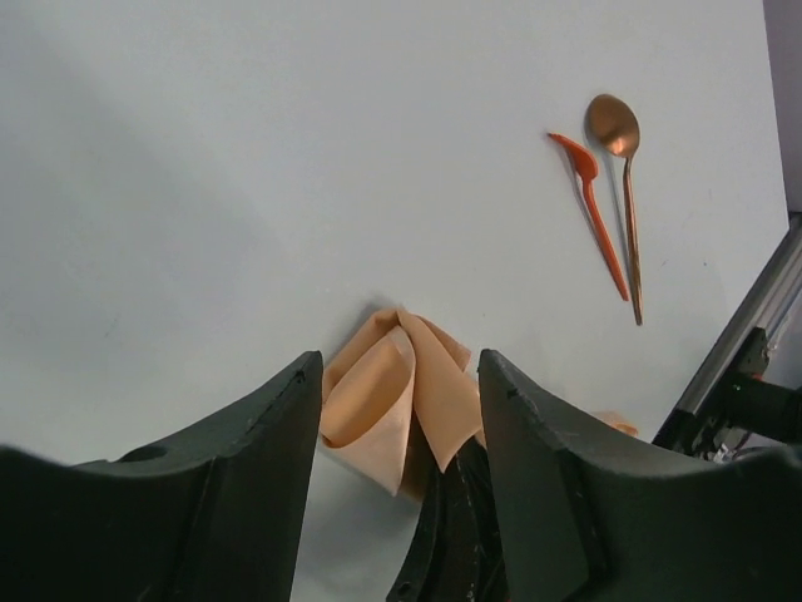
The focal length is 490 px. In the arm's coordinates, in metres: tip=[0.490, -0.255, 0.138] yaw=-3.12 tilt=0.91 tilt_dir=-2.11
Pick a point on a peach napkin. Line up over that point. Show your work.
Peach napkin: at (396, 375)
Where the gripper would land: (264, 304)
Gap right in the image ≈ 0.058 m
Gap up in the image ≈ -0.039 m
Image right, in the arm's axes = (cos(yaw), sin(yaw)) = (cos(-3.12), sin(-3.12)) = (-1.000, -0.022)
Image up, in the arm's axes = (-sin(yaw), cos(yaw)) = (0.022, -1.000)
Move = gap right * image right + gap up * image up = 0.058 * (-1.000, -0.022) + (-0.039) * (0.022, -1.000) = (-0.059, 0.038) m
New position = tip + move = (0.490, -0.255) + (-0.059, 0.038) = (0.431, -0.217) m
Length of the move = sqrt((-0.059)^2 + 0.038^2) = 0.070 m
Lined up already (within 0.02 m)? 0.070 >= 0.02, so no
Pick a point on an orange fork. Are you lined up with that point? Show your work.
Orange fork: at (583, 162)
Where the gripper would land: (264, 304)
Gap right in the image ≈ 0.235 m
Gap up in the image ≈ 0.083 m
Image right, in the arm's axes = (cos(yaw), sin(yaw)) = (cos(-3.12), sin(-3.12)) = (-1.000, -0.022)
Image up, in the arm's axes = (-sin(yaw), cos(yaw)) = (0.022, -1.000)
Move = gap right * image right + gap up * image up = 0.235 * (-1.000, -0.022) + 0.083 * (0.022, -1.000) = (-0.233, -0.088) m
New position = tip + move = (0.490, -0.255) + (-0.233, -0.088) = (0.257, -0.343) m
Length of the move = sqrt((-0.233)^2 + (-0.088)^2) = 0.249 m
Lined up (within 0.02 m)? 0.249 >= 0.02, so no
